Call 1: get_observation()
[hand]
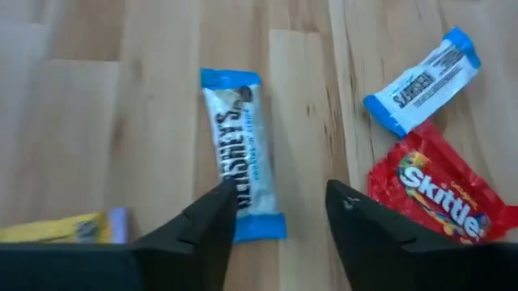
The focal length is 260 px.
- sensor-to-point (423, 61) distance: 6.6 inches.
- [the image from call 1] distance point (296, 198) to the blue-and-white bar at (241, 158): 1.6 inches.
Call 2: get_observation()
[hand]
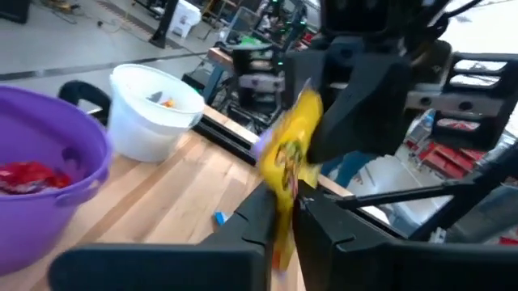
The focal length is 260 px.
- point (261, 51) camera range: 7.9 inches.
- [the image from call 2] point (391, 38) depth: 6.9 inches.
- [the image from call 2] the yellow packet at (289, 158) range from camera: 3.7 inches.
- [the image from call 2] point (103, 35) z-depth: 129.1 inches.
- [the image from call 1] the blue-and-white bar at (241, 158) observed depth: 5.1 inches.
